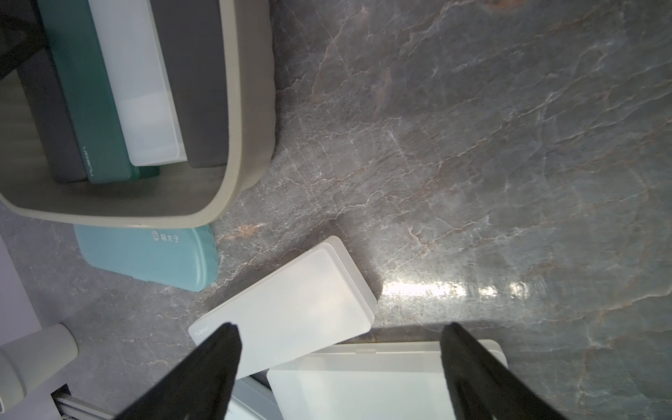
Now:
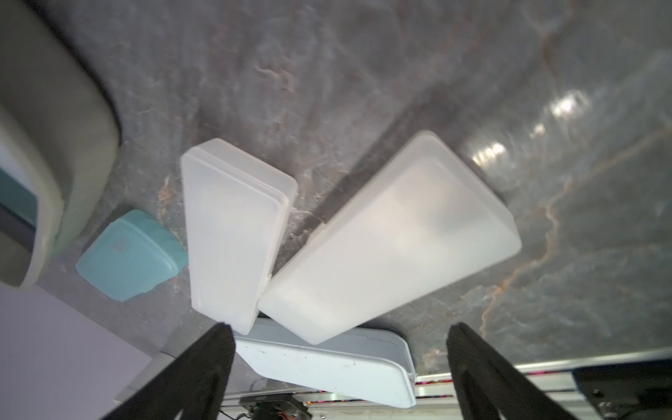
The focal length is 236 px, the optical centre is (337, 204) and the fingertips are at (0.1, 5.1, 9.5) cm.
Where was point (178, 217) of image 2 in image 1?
[241, 250]
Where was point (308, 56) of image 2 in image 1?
[449, 251]
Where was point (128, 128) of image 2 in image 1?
[266, 178]
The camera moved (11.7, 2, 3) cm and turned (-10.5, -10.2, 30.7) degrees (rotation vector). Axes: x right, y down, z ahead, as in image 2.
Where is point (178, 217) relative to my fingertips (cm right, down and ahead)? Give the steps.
Match in image 1: (241, 250)
Lens distortion: small
Without the rotation = (241, 250) rotated by (10.5, 10.2, -30.7) degrees = (310, 236)
Disparity in x = 310 − 178 = 132 px
Pixels from centre = 310 − 337 = -27 px
Depth = (focal length × move right − pixels from centre × move ahead) ÷ disparity = (236 × 11.7 − (-27) × 3) ÷ 132 = (2761.2 − (-81)) ÷ 132 = 2842.2 ÷ 132 = 21.5 cm
Right of the camera = (x − centre x) × depth ÷ focal length = (178 − 337) × 21.5 ÷ 236 = -14.5 cm
Down from the camera = (y − centre y) × depth ÷ focal length = (217 − 204) × 21.5 ÷ 236 = 1.2 cm
Offset = (right, down, depth) − fingertips = (-14.5, 1.2, 21.5) − (0.1, 5.1, 9.5) = (-14.6, -3.9, 12.0) cm
Is that point where the fingertips would close? no
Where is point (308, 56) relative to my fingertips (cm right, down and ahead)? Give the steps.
Match in image 1: (449, 251)
Lens distortion: small
Without the rotation = (449, 251) rotated by (10.5, 10.2, -30.7) degrees = (502, 129)
Disparity in x = 502 − 308 = 194 px
Pixels from centre = 502 − 337 = 165 px
Depth = (focal length × move right − pixels from centre × move ahead) ÷ disparity = (236 × 11.7 − 165 × 3) ÷ 194 = (2761.2 − 495) ÷ 194 = 2266.2 ÷ 194 = 11.7 cm
Right of the camera ≈ -1.4 cm
Down from the camera ≈ -6.9 cm
Offset = (right, down, depth) − fingertips = (-1.4, -6.9, 11.7) − (0.1, 5.1, 9.5) = (-1.5, -12.0, 2.2) cm
Is that point where the fingertips would close? no
